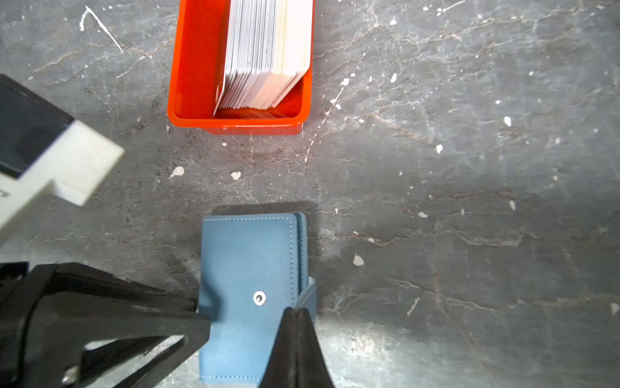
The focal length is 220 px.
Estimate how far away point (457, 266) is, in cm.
15.0
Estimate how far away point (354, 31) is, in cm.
17.9
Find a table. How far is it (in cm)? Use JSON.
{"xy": [453, 208], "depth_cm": 15.4}
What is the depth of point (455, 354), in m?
0.144
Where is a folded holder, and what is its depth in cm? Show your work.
Position in the image: (248, 255)
Opposite edges: (198, 299), (317, 297)
Size in the image = sqrt((317 - 198)^2 + (299 - 297)^2) = 119 px
Physical size: about 8.3 cm
Distance = focal length * physical size / size in the image = 220 * 8.3 / 119 = 15.3 cm
